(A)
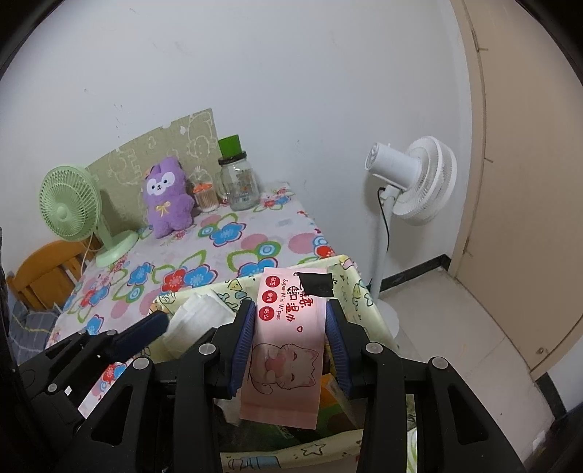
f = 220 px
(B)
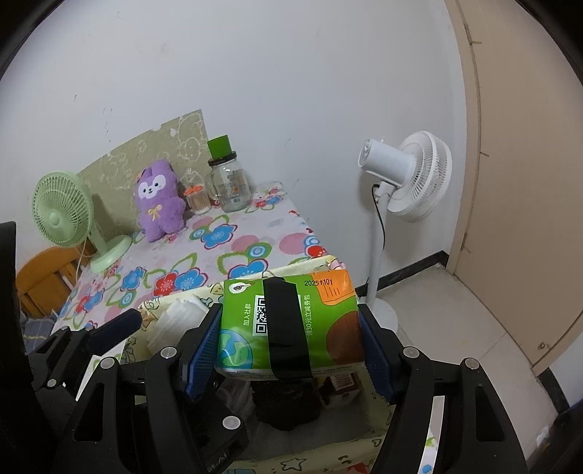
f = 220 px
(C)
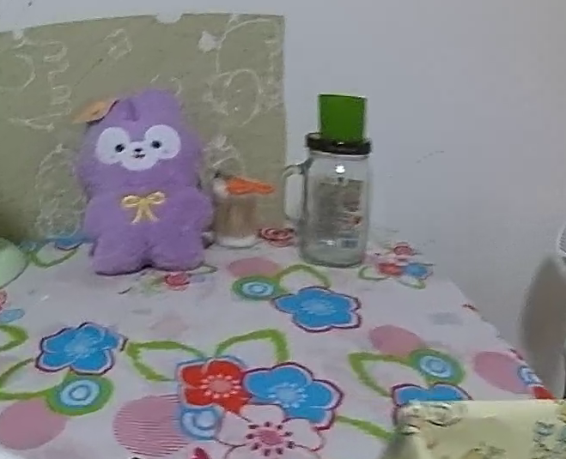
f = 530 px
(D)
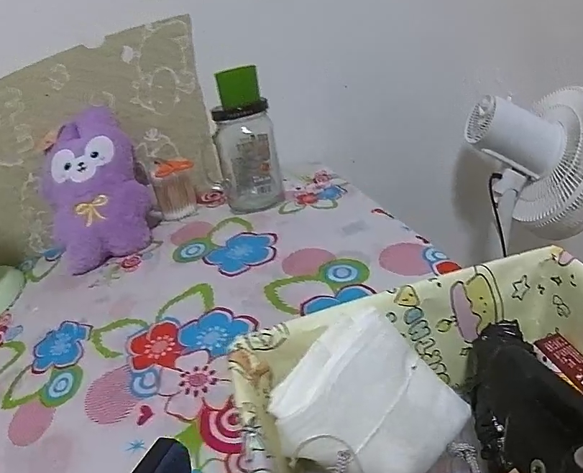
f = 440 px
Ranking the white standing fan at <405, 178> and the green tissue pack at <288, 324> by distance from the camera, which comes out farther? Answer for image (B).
The white standing fan
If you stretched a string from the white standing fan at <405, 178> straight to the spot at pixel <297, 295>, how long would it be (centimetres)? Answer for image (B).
~58.9 cm
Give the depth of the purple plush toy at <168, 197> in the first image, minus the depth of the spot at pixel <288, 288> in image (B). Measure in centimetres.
39.1 cm
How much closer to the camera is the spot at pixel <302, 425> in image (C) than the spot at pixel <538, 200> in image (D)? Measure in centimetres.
32.9 cm
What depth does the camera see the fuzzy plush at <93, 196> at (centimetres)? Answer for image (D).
~51.9 cm
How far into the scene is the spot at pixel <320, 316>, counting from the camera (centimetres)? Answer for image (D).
~20.5 cm
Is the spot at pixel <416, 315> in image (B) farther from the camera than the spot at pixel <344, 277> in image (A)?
Yes
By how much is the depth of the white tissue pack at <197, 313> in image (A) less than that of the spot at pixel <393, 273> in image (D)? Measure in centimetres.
22.7 cm
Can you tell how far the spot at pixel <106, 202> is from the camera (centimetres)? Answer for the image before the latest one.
~53.8 cm
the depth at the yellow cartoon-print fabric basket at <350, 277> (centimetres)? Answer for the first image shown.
~17.9 cm
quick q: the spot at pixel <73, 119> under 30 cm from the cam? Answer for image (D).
No
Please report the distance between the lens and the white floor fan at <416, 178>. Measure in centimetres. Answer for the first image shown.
~54.6 cm
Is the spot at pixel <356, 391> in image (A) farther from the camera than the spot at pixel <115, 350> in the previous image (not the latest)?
No
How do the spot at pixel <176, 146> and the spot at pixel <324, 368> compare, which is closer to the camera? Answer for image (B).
The spot at pixel <324, 368>
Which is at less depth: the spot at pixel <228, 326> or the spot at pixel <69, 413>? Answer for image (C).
The spot at pixel <69, 413>
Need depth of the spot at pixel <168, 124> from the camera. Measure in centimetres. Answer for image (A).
~50.1 cm
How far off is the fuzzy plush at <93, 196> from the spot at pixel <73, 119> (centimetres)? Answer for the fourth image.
~15.8 cm
